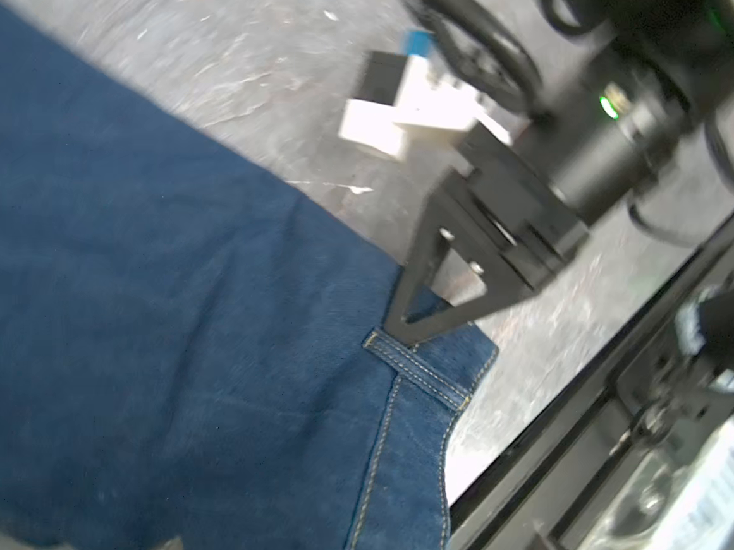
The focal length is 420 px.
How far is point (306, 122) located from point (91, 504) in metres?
0.248

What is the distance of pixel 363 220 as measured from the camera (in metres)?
0.288

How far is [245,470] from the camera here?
0.200m

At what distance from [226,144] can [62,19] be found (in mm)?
130

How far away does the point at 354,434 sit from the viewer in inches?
7.96

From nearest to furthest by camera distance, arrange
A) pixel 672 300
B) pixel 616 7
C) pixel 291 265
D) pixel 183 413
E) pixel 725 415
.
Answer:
pixel 616 7 < pixel 183 413 < pixel 291 265 < pixel 725 415 < pixel 672 300

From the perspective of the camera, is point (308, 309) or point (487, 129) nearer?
point (487, 129)

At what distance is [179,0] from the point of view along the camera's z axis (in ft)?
1.024

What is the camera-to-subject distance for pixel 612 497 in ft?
0.872

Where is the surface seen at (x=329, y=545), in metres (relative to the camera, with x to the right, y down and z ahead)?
(-0.017, 0.114, 0.180)

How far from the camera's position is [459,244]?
0.206 m

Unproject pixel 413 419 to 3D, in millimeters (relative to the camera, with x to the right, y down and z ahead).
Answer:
(23, 68, 209)

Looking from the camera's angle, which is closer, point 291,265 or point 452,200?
point 452,200

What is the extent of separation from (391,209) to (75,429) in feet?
0.719

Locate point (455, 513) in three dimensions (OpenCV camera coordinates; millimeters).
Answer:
(51, 130, 238)

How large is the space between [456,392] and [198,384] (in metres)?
0.134

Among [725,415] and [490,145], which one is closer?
[490,145]

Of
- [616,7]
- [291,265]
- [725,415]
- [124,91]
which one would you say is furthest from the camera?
[725,415]

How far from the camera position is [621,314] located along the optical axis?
324mm

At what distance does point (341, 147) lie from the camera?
305mm

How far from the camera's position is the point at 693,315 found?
31.8 centimetres

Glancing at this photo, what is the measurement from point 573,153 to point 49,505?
27.6 cm

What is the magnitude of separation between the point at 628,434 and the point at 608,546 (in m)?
0.071
